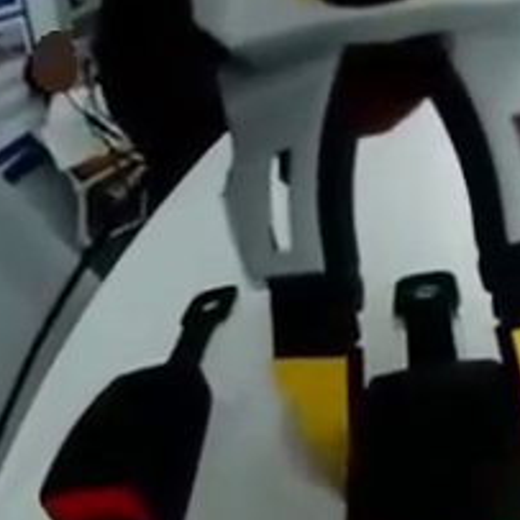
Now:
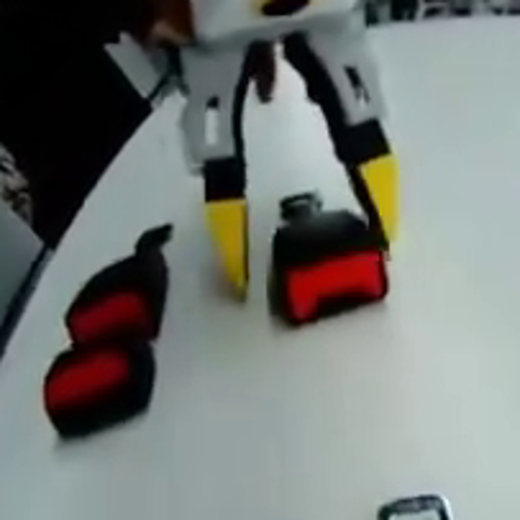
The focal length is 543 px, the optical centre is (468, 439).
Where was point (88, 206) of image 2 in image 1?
[157, 220]
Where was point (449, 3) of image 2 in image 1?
out of view
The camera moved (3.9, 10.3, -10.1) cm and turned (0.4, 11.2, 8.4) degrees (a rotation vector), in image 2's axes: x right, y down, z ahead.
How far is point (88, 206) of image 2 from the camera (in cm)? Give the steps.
Match in image 1: (157, 220)
Lens distortion: too large to triangulate
Depth by eye ~ 41.0 cm
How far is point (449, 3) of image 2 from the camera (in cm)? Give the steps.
Match in image 1: out of view, so can't triangulate
Depth by eye ~ 397.8 cm
